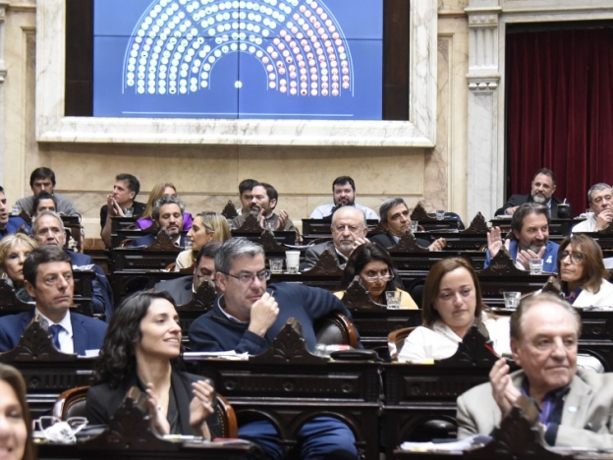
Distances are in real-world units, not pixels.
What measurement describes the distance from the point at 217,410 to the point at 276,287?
1430mm

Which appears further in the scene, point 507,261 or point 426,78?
point 426,78

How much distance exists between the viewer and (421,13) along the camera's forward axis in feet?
39.2

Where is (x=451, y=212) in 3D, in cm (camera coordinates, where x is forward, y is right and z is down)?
(1137, 121, -14)

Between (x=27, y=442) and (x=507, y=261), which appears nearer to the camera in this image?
(x=27, y=442)

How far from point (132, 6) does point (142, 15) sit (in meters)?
0.12

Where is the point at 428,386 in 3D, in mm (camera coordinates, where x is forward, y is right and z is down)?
(4584, 411, 526)

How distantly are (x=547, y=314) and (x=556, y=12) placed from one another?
28.2 feet

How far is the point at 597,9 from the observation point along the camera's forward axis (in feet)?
38.8

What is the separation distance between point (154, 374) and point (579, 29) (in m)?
8.92

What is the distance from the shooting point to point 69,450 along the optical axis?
3575 mm

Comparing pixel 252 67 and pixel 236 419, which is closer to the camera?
pixel 236 419

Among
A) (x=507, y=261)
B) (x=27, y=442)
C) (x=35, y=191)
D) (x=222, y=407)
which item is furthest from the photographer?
(x=35, y=191)

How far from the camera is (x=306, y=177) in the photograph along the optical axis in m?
12.1

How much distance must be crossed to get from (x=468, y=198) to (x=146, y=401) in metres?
8.60

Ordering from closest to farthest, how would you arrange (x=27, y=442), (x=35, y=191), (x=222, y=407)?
(x=27, y=442) < (x=222, y=407) < (x=35, y=191)

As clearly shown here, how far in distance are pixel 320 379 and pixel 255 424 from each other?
0.27 meters

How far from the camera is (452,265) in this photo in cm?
521

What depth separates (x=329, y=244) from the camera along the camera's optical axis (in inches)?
315

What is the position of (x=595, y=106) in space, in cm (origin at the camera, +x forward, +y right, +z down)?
(1240, 263, -112)

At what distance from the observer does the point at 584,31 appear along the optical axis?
12367 mm

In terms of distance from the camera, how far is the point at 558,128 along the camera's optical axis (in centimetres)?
1247

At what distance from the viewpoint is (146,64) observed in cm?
1194
